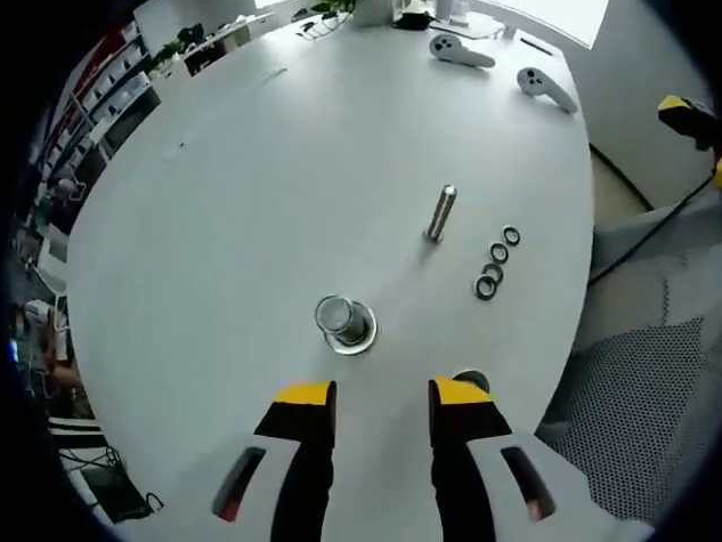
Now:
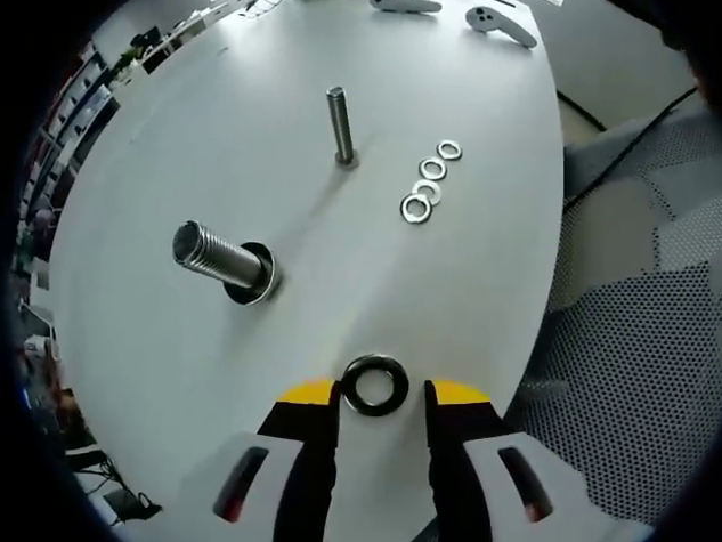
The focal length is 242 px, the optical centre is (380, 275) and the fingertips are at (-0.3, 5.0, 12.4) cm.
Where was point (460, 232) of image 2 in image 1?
[515, 307]
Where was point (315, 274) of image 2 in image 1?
[406, 333]
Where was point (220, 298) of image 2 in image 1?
[314, 339]
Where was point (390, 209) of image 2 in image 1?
[466, 285]
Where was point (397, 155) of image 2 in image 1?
[471, 236]
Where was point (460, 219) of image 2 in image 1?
[517, 296]
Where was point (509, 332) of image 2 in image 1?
[539, 382]
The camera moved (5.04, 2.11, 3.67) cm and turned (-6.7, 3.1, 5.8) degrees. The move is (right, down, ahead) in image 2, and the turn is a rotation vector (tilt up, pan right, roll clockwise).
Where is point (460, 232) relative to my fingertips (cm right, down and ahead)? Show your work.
Match in image 1: (515, 307)
Lens distortion: too large to triangulate
Depth ≈ 14.2 cm
Right of the camera ≈ 4.9 cm
Down from the camera ≈ -2.7 cm
Offset = (right, down, depth) − fingertips = (4.9, -2.7, 14.2) − (-0.3, 5.0, 12.4) = (5.2, -7.7, 1.8) cm
Would the fingertips close on that exact spot? no
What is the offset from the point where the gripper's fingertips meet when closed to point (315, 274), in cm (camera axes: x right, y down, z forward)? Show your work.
Match in image 1: (406, 333)
Lens distortion: small
With the camera's turn undone = (406, 333) rotated by (6.7, -3.1, -5.8) degrees = (397, 301)
Parallax in x = 397 − 315 = 82 px
Pixels from centre = 397 − 380 = 17 px
Depth = (focal length × move right − pixels from centre × move ahead) ÷ parallax = (242 × 5.04 − 17 × 3.67) ÷ 82 = (1219.68 − 62.39) ÷ 82 = 1157.29 ÷ 82 = 14.1 cm
Right of the camera = (x − centre x) × depth ÷ focal length = (315 − 380) × 14.1 ÷ 242 = -3.8 cm
Down from the camera = (y − centre y) × depth ÷ focal length = (274 − 275) × 14.1 ÷ 242 = -0.1 cm
Offset = (right, down, depth) − fingertips = (-3.8, -0.1, 14.1) − (-0.3, 5.0, 12.4) = (-3.5, -5.1, 1.7) cm
Would the fingertips close on that exact spot? no
